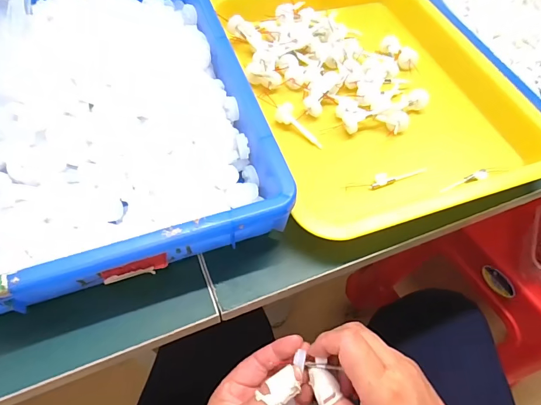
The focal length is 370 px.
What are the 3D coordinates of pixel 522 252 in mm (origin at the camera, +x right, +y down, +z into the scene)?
(390, 77, 578)

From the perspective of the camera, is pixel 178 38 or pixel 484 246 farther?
pixel 484 246

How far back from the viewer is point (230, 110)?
323 mm

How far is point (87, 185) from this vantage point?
300 millimetres

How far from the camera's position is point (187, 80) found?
33.9 cm

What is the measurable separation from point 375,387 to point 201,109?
0.256 metres

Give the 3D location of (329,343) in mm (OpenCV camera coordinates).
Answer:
(44, 105, 279)

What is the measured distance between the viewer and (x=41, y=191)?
28.9 cm

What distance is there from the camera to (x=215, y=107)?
0.327 m

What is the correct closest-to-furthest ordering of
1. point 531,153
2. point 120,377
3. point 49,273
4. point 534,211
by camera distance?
point 49,273 → point 531,153 → point 534,211 → point 120,377

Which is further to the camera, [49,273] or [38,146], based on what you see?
[38,146]

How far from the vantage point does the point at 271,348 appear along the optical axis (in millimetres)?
315

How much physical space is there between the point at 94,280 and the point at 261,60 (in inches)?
10.34

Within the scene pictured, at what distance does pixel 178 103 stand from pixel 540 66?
1.326 ft

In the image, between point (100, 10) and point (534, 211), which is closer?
point (100, 10)

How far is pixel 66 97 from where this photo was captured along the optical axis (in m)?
0.316

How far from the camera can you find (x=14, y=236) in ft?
0.872

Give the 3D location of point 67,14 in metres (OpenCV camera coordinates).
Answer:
(-0.199, -0.185, 0.367)

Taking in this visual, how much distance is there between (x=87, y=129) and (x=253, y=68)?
17.1cm

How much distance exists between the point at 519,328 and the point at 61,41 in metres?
0.724

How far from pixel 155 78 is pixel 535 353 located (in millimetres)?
668

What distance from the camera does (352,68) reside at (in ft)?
1.280

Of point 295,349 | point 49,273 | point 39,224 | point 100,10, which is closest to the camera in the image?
point 49,273
